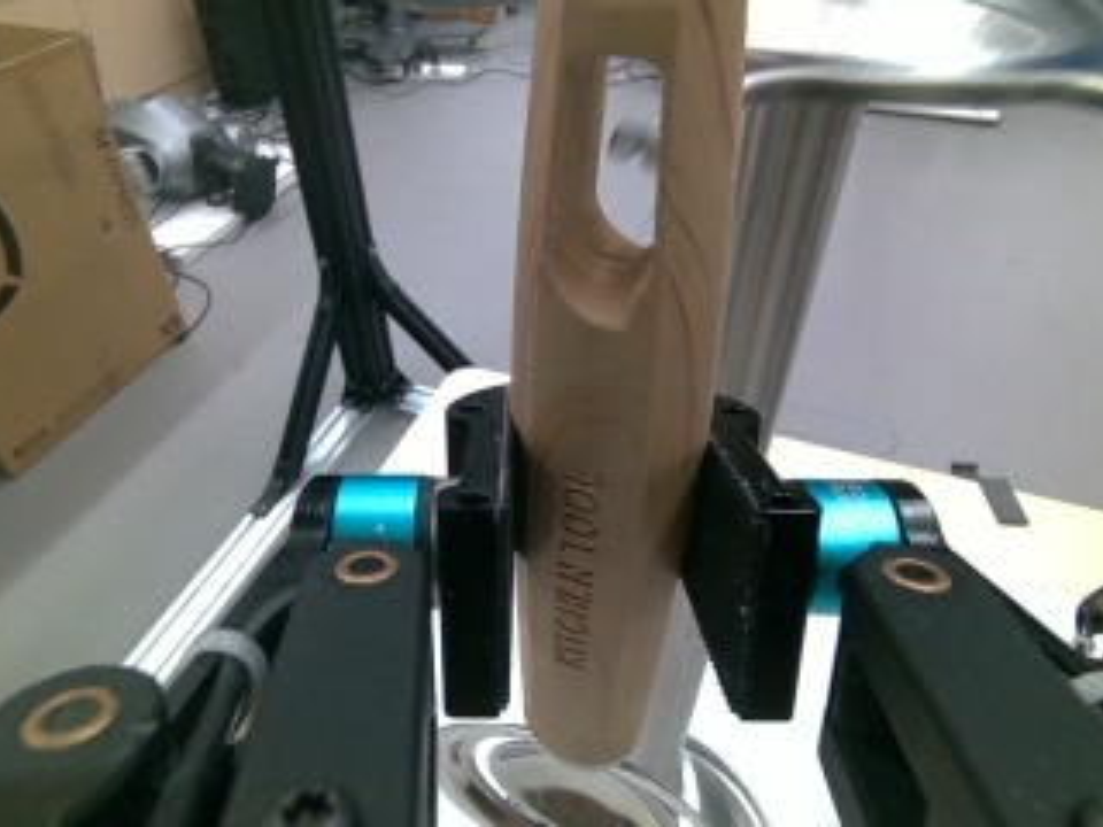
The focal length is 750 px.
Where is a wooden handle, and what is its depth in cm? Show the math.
Location: (618, 301)
Edge pixels: (514, 373), (711, 385)
Apparent size = sqrt((711 - 514)**2 + (385 - 373)**2) = 197 px
Actual size ~ 2.3 cm
Depth = focal length * actual size / apparent size = 750 * 2.3 / 197 = 8.8 cm
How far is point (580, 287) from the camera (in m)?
0.085
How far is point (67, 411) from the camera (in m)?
1.508
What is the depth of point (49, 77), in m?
1.300
